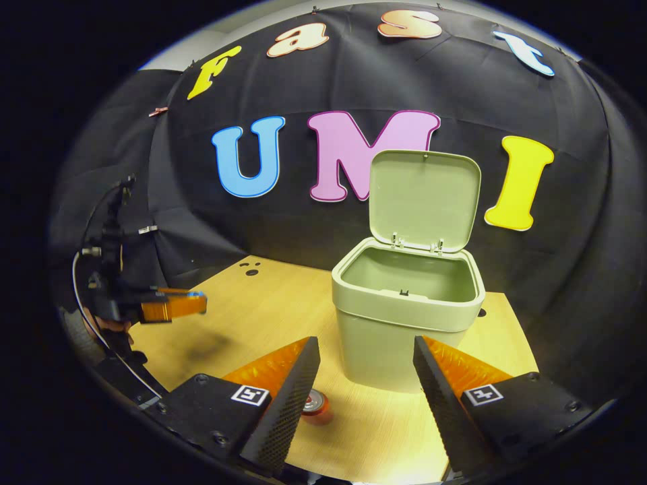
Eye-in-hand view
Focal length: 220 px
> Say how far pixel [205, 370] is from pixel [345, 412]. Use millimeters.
320 mm
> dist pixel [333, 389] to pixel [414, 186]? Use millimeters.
448 mm
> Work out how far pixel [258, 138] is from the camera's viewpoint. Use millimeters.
600 mm
